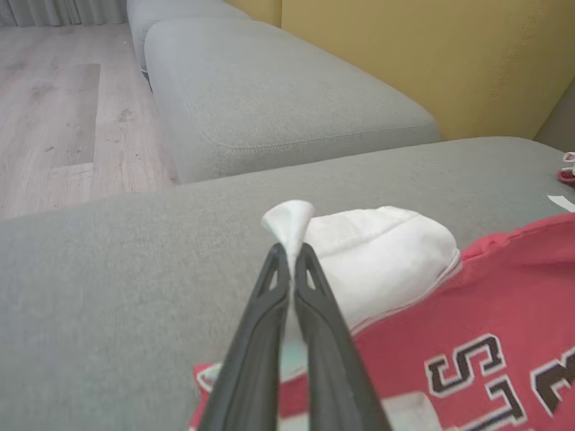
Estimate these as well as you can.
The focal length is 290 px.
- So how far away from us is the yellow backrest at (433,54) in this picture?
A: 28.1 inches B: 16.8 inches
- A: 28.1 inches
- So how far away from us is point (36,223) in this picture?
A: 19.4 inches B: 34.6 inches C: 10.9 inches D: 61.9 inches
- C: 10.9 inches
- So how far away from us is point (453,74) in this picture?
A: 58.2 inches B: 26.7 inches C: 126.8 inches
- B: 26.7 inches
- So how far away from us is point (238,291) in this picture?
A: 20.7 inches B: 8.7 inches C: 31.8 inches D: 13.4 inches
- B: 8.7 inches
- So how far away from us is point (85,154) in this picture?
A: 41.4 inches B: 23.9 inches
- A: 41.4 inches
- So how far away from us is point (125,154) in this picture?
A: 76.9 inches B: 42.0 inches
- B: 42.0 inches
